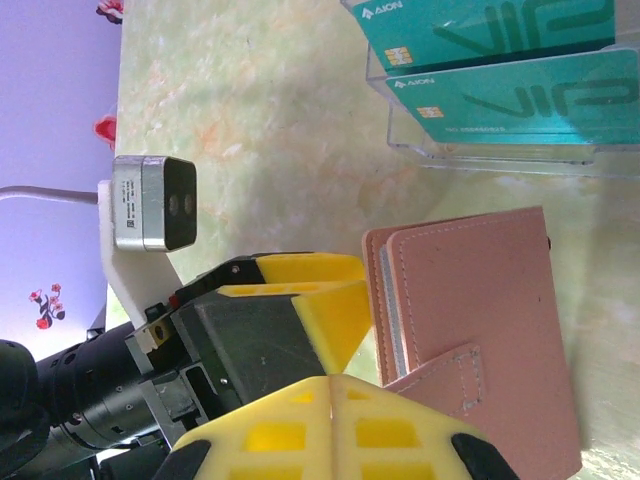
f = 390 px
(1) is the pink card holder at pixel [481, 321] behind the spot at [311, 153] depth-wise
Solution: No.
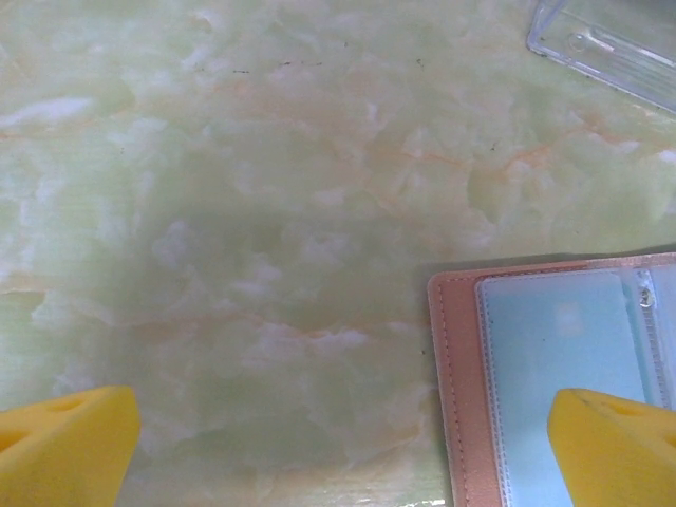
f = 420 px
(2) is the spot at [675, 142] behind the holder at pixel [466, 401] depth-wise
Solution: Yes.
